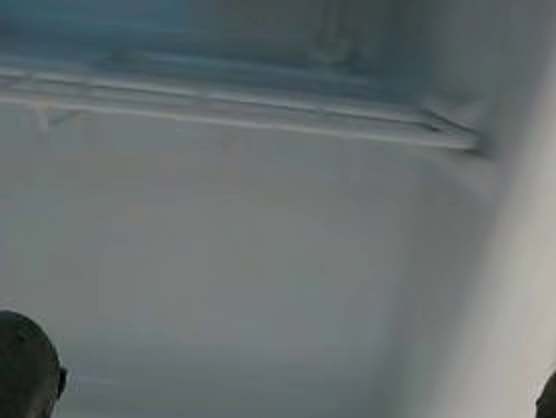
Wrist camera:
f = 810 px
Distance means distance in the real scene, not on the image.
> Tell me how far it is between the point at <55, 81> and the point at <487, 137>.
roughly 213 mm
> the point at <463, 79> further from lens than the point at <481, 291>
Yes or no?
Yes
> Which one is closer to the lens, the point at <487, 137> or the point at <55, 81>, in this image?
Going with the point at <487, 137>.
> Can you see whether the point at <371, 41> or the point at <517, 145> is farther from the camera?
I think the point at <371, 41>.
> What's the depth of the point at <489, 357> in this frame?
That's 314 mm.
